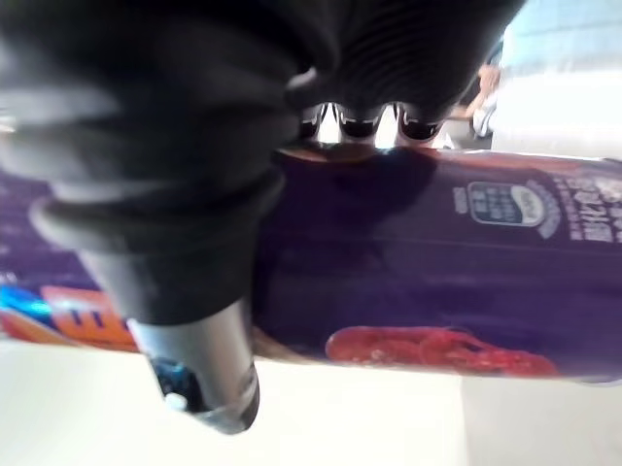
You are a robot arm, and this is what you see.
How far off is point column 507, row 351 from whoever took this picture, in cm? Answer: Estimated at 7.8 centimeters.
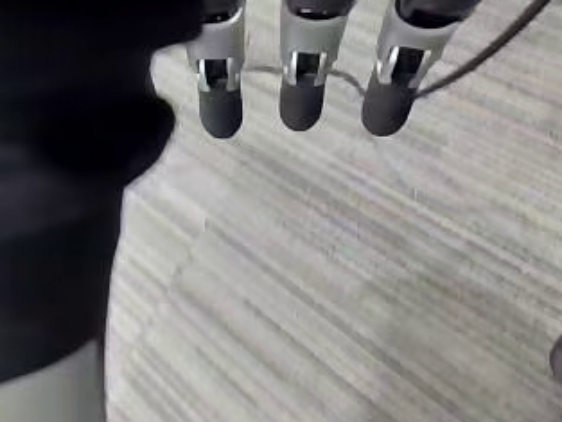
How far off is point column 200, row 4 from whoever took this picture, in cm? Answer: Estimated at 6.1 centimeters.
